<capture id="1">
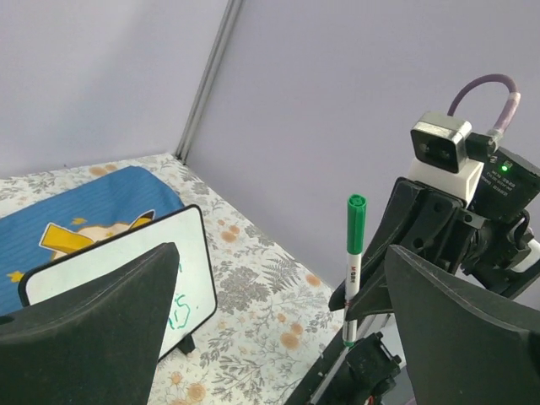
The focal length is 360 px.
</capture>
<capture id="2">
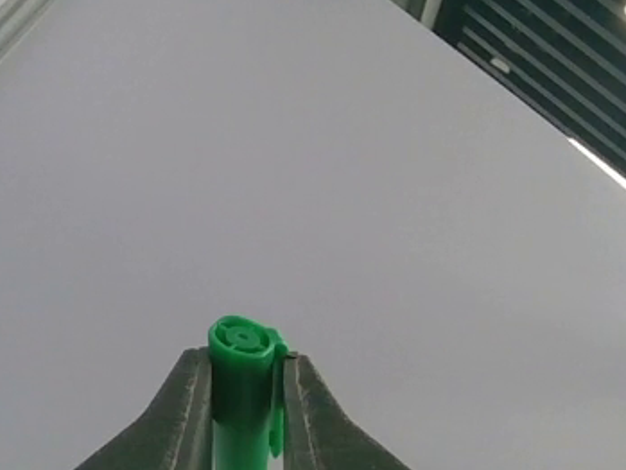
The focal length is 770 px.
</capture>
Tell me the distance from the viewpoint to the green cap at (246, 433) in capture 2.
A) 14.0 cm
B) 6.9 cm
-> A)
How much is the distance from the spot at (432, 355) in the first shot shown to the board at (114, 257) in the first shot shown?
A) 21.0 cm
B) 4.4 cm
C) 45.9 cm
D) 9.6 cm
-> C)
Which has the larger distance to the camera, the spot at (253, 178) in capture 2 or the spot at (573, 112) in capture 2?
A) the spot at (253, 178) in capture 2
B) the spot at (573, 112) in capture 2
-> B)
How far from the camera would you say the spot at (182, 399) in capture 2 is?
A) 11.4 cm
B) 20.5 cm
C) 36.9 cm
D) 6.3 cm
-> A)
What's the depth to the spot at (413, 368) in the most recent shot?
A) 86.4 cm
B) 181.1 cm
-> A)
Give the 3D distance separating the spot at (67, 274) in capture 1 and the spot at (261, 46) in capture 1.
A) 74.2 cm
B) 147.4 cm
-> A)
